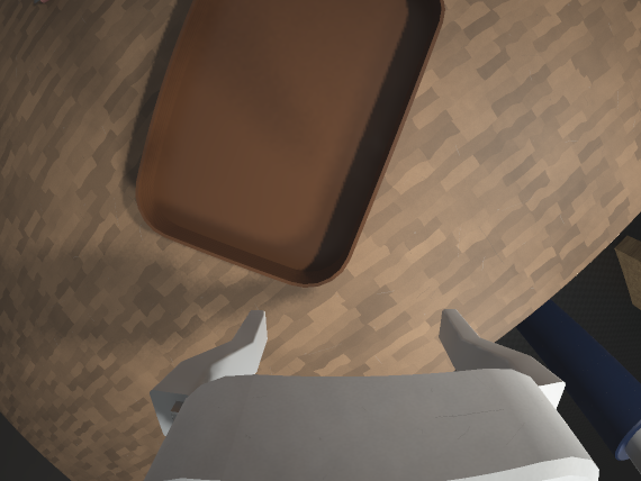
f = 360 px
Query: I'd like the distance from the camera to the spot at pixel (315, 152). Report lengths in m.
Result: Depth: 0.214 meters.
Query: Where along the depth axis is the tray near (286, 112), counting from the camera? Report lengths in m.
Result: 0.208 meters.
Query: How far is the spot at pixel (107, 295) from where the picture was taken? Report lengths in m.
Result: Looks like 0.256 meters.
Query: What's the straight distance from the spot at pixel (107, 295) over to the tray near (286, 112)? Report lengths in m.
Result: Roughly 0.203 meters.
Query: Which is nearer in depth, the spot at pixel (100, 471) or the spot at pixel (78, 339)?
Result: The nearer one is the spot at pixel (78, 339).
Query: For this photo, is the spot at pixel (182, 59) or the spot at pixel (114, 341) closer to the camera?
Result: The spot at pixel (182, 59) is closer.
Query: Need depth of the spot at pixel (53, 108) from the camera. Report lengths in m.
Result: Somewhere near 0.213 meters.
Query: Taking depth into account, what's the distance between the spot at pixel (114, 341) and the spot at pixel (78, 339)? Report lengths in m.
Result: Close to 0.047 meters.
